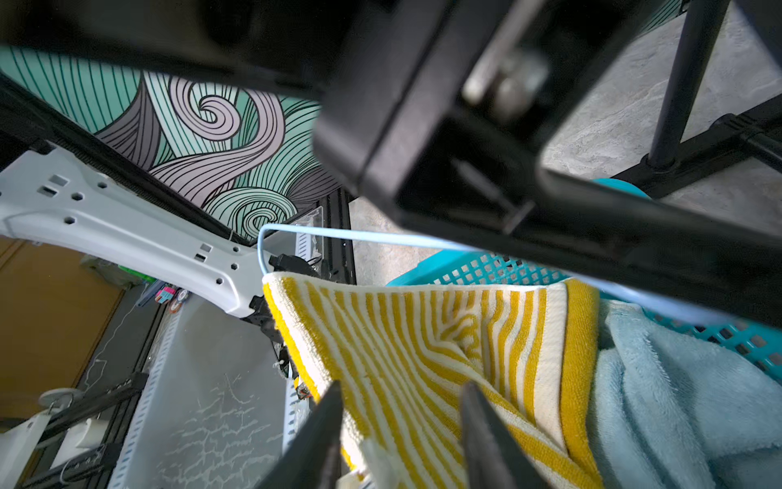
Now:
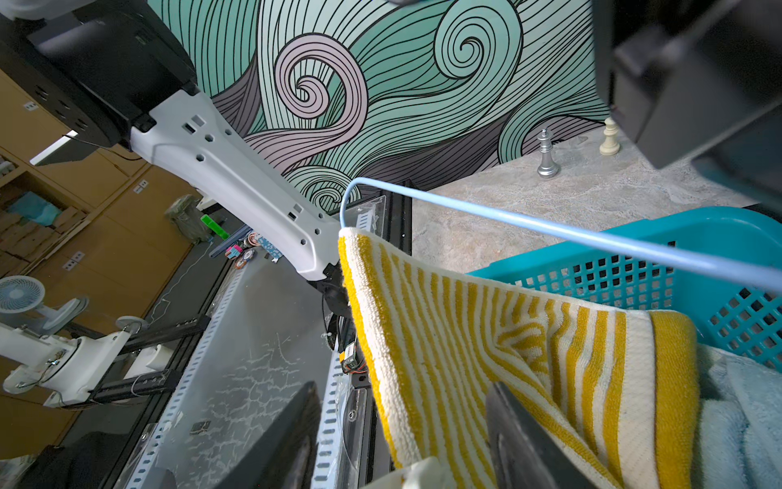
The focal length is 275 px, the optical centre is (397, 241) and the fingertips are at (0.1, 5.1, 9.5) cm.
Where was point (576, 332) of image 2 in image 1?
[510, 315]
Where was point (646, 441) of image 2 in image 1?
[553, 402]
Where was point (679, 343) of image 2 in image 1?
[586, 306]
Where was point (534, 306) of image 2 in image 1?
[471, 299]
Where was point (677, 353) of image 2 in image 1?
[583, 315]
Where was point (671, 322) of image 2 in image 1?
[581, 286]
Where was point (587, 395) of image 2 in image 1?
[512, 370]
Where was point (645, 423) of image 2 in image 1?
[553, 385]
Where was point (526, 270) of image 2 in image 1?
[452, 263]
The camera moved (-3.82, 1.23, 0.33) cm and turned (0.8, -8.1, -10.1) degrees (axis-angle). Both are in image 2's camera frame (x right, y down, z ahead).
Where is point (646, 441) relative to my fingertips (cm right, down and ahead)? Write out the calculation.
Match in image 1: (553, 402)
Lens distortion: small
Without the rotation = (553, 402) rotated by (-0.8, 8.1, 10.1) degrees = (575, 453)
Parallax in x = 575 - 646 = -71 px
Pixels from centre = 575 - 397 = 178 px
Depth = (focal length × move right - pixels from centre × move ahead) / parallax = (275 × (-3.82) - 178 × 0.33) / (-71) = (-1050.5 - 58.74) / (-71) = -1109.24 / (-71) = 15.6 cm
Right of the camera ≈ 14.2 cm
Down from the camera ≈ 10.6 cm
From the fingertips = (right, down, depth) - fingertips = (14.2, 10.6, 15.6) - (0.1, 5.1, 9.5) = (14.1, 5.5, 6.1) cm
Between the fingers? no
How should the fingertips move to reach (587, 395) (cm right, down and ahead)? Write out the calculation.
Match in image 1: (512, 370)
Lens distortion: small
Without the rotation = (512, 370) rotated by (-0.8, 8.1, 10.1) degrees = (534, 407)
Parallax in x = 534 - 587 = -53 px
Pixels from centre = 534 - 397 = 137 px
Depth = (focal length × move right - pixels from centre × move ahead) / parallax = (275 × (-3.82) - 137 × 0.33) / (-53) = (-1050.5 - 45.21) / (-53) = -1095.71 / (-53) = 20.7 cm
Right of the camera ≈ 14.2 cm
Down from the camera ≈ 10.8 cm
From the fingertips = (right, down, depth) - fingertips = (14.2, 10.8, 20.7) - (0.1, 5.1, 9.5) = (14.1, 5.7, 11.2) cm
Between the fingers? no
